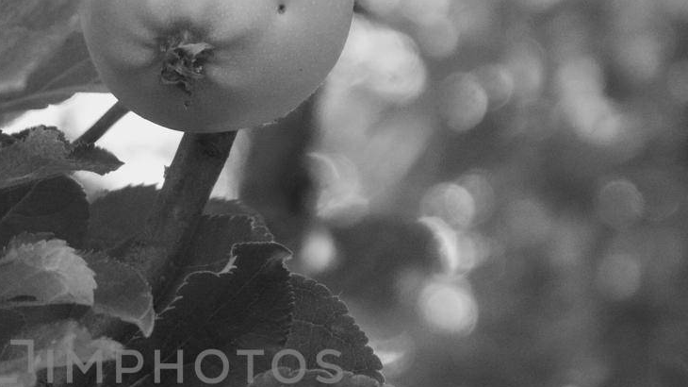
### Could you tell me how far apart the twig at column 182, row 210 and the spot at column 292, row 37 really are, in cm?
Approximately 4.5 centimeters

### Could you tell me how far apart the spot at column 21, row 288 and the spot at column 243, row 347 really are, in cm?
Approximately 6.5 centimeters

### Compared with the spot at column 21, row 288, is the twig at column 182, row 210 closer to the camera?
No

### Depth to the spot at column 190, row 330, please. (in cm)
Approximately 47.1 centimeters

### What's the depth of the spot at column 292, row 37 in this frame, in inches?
Approximately 18.4 inches

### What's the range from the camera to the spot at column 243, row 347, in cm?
Approximately 47.0 centimeters

